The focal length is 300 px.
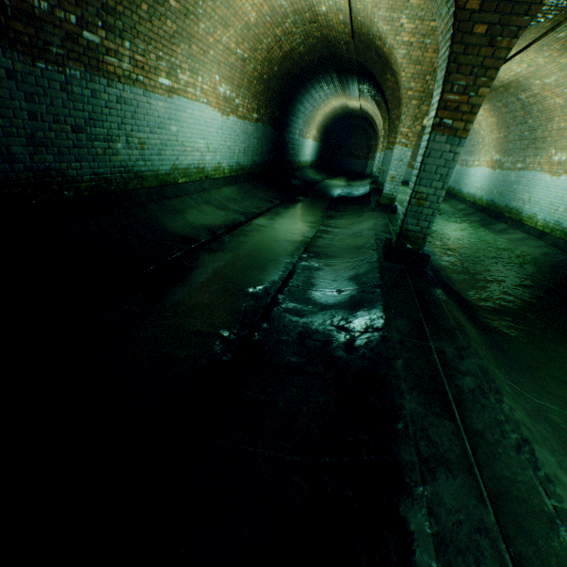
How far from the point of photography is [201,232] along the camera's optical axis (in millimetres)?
5686

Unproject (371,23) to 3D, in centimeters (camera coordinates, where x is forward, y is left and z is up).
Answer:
(714, -206, 608)

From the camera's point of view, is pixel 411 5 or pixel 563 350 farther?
pixel 411 5

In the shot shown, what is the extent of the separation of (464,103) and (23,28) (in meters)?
5.03

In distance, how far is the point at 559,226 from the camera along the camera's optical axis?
8438mm

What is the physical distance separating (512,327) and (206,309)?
4.04m

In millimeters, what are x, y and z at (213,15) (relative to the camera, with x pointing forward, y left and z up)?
(5903, 1345, 5125)

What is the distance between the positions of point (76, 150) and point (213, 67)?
13.6 feet

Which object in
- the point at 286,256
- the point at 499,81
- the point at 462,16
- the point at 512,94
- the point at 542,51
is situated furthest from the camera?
the point at 512,94

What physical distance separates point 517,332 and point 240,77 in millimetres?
8577

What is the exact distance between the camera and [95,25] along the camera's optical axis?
13.2ft

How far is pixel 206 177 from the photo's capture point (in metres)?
7.91

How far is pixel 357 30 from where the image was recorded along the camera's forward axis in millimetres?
8069

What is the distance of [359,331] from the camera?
9.53ft

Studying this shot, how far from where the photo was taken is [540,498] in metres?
1.47

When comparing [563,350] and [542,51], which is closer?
[563,350]

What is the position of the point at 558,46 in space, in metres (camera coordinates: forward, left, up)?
(6.71, -6.11, 5.27)

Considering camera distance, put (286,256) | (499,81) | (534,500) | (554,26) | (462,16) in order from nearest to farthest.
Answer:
(534,500) < (462,16) < (286,256) < (554,26) < (499,81)

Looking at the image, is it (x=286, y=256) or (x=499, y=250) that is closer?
(x=286, y=256)

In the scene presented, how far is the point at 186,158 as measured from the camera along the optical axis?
6.84 metres

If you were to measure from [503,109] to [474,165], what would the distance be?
4.48 metres

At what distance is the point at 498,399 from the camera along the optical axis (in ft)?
6.89

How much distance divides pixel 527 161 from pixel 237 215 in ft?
35.9
